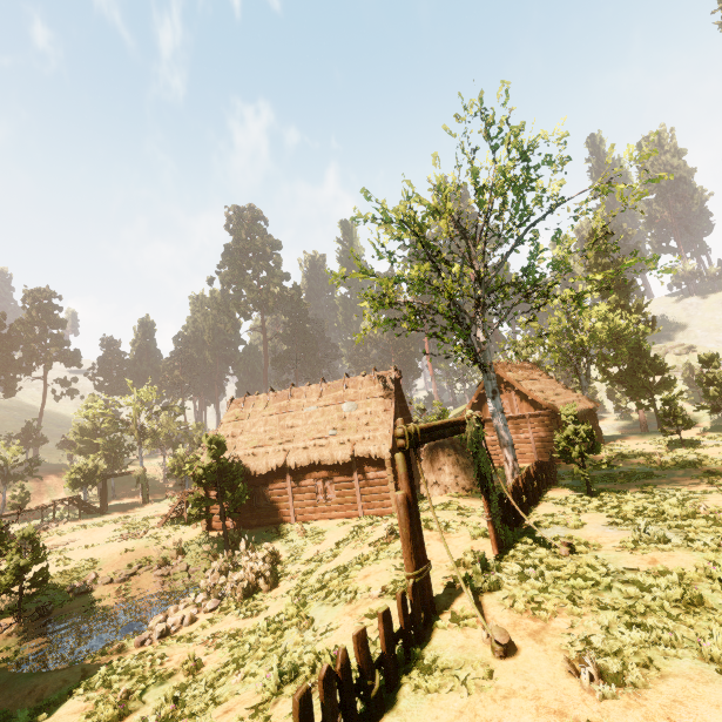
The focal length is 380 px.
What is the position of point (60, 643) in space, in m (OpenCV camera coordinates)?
(-11.58, 10.91, 14.52)

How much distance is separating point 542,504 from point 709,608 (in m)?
8.51

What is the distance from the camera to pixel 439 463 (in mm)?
19557

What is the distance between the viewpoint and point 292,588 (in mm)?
14194

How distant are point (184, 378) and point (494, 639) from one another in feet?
248

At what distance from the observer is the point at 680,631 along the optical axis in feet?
19.0

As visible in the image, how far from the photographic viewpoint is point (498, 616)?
22.9ft

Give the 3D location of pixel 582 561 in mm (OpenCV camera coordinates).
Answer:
(4884, 4429, 8371)

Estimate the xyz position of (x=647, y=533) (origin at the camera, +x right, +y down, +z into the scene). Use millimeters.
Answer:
(7264, 4388, 9648)

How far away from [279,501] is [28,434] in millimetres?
55645

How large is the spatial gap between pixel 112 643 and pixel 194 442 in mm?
46331

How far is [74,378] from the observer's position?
68.0m

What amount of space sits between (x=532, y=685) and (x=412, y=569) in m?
2.43

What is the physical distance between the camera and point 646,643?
5.55 metres

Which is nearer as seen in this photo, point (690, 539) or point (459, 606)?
point (459, 606)

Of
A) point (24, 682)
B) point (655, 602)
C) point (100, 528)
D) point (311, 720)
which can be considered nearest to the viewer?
point (311, 720)

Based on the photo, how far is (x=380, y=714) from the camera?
210 inches

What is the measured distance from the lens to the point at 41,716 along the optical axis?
348 inches

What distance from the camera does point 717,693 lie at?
15.1 feet

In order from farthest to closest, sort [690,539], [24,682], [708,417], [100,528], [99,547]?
[708,417], [100,528], [99,547], [24,682], [690,539]

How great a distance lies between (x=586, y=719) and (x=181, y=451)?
39034 millimetres

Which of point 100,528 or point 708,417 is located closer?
point 100,528

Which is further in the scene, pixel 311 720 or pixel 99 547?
pixel 99 547
